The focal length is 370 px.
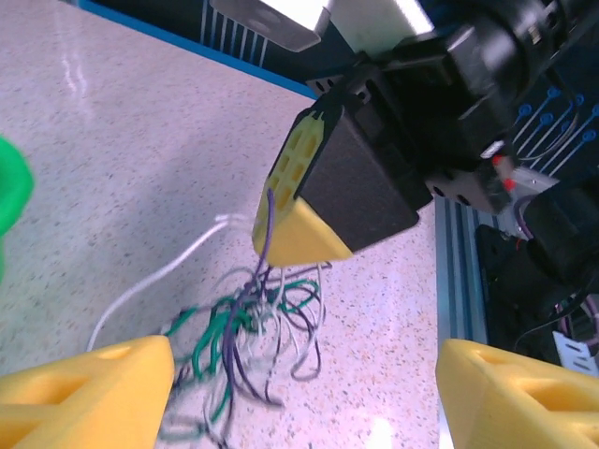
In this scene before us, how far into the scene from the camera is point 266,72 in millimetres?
617

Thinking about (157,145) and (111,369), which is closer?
(111,369)

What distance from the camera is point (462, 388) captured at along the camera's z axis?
80 millimetres

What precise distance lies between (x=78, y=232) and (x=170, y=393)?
16.3 centimetres

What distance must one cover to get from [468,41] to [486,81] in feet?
0.047

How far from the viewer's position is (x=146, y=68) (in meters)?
0.514

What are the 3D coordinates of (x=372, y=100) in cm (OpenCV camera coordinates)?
(2.8, -4.7, 13.9)

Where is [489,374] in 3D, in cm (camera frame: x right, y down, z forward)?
(3.7, 3.0, 7.1)

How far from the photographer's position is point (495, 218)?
498 mm

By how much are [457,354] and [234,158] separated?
0.385 m

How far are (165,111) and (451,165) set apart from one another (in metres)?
0.412

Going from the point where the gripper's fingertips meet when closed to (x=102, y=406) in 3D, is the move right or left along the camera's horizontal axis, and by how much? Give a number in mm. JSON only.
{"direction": "left", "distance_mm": 36}

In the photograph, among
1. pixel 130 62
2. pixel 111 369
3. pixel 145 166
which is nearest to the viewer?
pixel 111 369

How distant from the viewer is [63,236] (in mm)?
306

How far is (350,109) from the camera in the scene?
5.31 inches

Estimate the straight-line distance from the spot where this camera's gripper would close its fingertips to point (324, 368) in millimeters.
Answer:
214

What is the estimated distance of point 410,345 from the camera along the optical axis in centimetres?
32.5

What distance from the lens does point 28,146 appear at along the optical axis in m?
0.361

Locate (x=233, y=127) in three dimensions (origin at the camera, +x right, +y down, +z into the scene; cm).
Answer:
(-8.6, -12.6, 47.6)

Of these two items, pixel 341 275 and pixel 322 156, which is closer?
pixel 322 156

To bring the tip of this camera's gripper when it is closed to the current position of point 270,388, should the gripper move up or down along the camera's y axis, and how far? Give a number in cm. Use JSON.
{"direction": "down", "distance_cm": 8.8}

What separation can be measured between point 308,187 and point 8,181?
0.194 metres

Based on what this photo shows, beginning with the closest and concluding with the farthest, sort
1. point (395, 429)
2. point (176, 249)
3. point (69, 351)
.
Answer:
point (69, 351) → point (395, 429) → point (176, 249)

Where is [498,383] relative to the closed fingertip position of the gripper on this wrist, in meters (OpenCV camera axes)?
(0.036, -0.004, -0.025)

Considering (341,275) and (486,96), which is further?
(341,275)

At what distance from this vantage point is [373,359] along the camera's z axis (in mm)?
306
